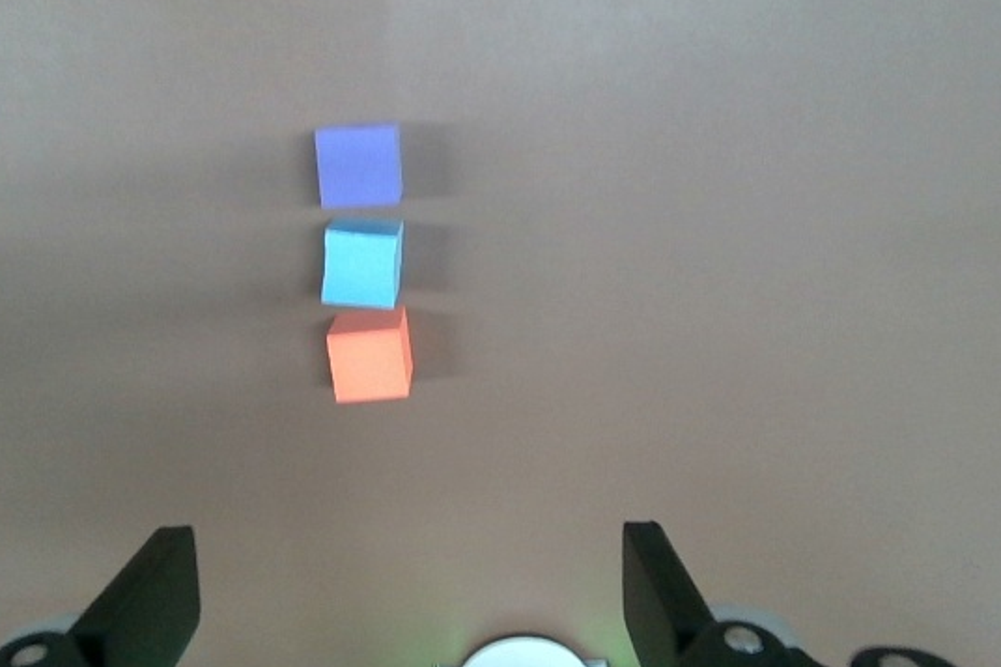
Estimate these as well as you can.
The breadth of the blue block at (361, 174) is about 0.064 m.
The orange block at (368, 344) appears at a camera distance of 0.600 m.
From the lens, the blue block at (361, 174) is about 0.562 m away.
